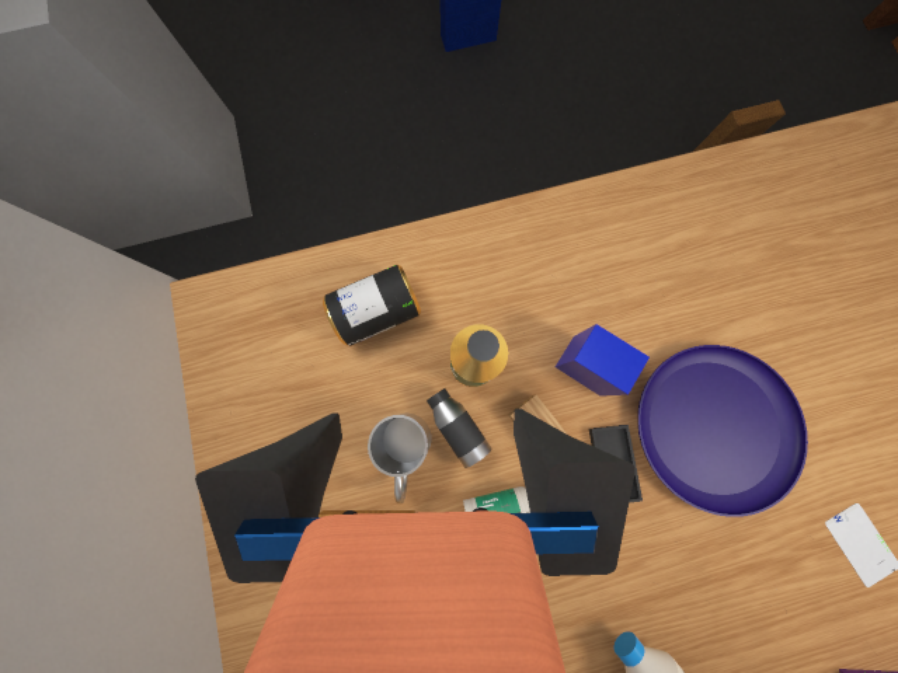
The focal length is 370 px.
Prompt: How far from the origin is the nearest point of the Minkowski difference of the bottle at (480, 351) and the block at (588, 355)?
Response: 3 in

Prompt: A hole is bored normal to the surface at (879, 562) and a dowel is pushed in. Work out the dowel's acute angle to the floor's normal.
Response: 0 deg

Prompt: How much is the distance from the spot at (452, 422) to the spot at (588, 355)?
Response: 7 in

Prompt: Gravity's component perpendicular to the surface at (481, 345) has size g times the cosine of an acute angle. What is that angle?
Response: 0 deg

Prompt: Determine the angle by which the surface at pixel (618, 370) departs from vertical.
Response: 90 deg

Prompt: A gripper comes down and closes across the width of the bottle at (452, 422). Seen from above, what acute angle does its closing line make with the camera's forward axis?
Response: 56 deg

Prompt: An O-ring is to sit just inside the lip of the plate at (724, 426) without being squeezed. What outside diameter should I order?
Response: 8 in

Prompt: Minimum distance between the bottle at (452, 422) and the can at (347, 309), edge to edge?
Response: 4 in

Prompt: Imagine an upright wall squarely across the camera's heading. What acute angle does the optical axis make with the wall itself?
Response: 10 deg

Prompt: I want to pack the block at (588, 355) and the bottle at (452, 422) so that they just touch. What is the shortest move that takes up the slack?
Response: 5 in

